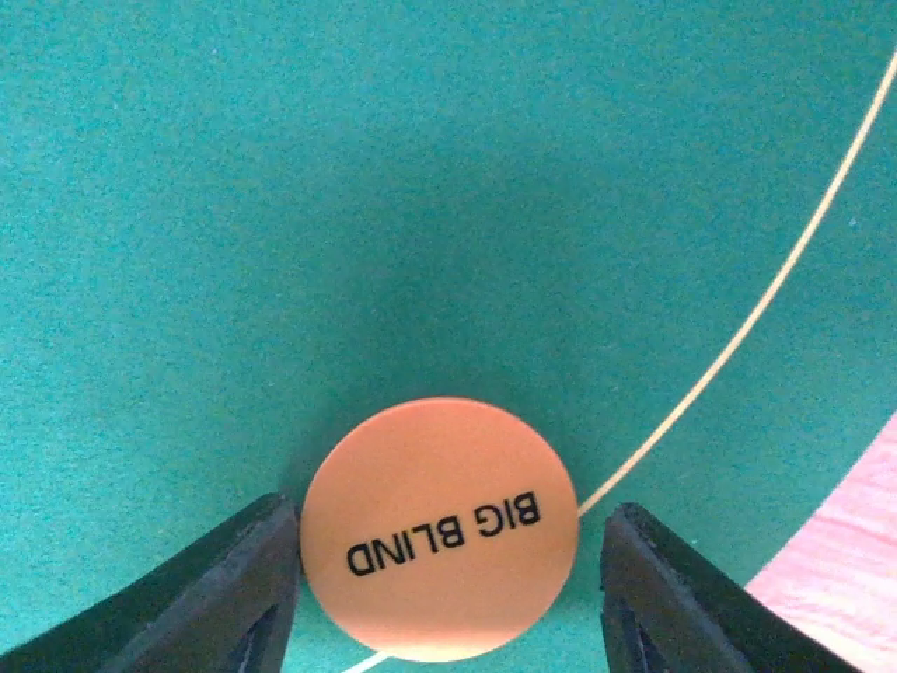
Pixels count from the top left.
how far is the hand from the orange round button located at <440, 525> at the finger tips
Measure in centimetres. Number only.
0.3
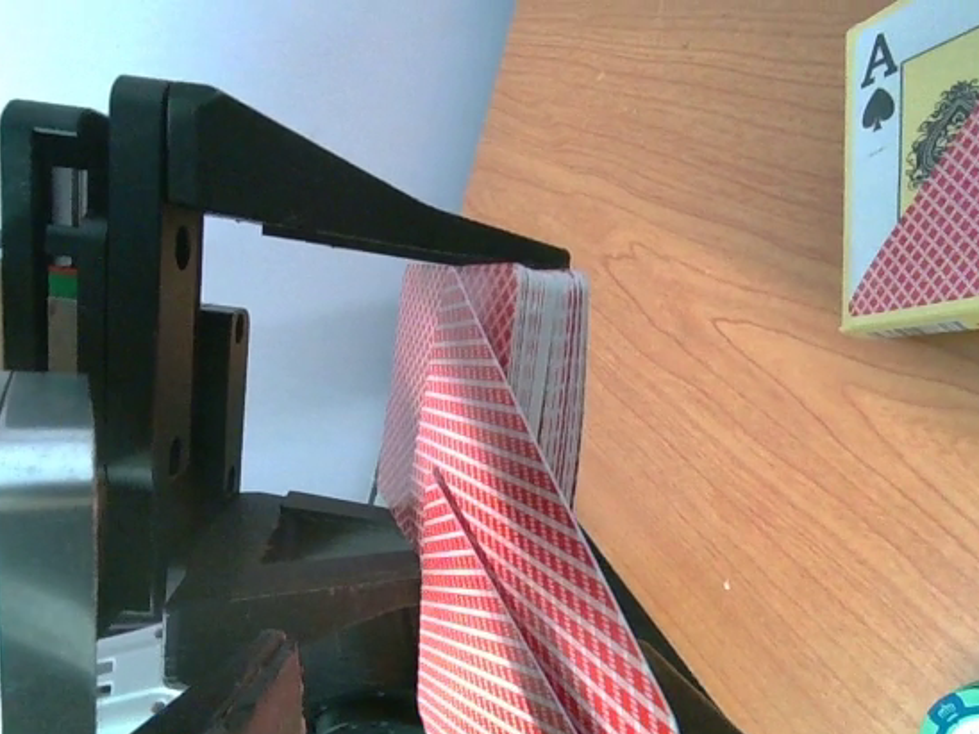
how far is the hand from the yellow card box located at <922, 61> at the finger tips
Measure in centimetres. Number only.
20.0
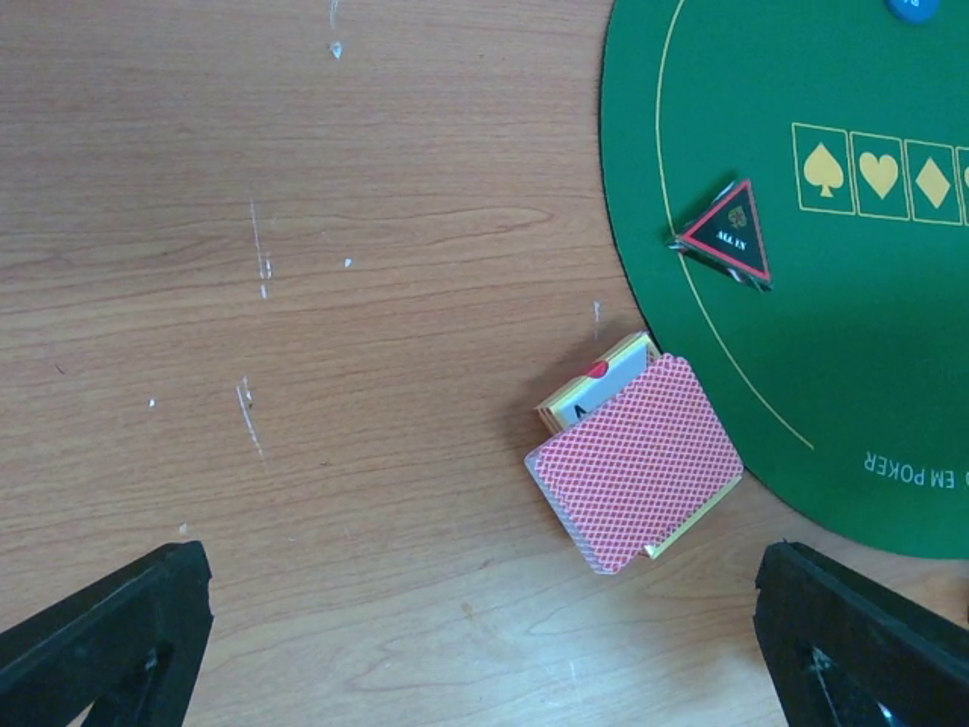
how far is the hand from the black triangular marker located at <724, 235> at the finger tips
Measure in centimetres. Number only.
28.5
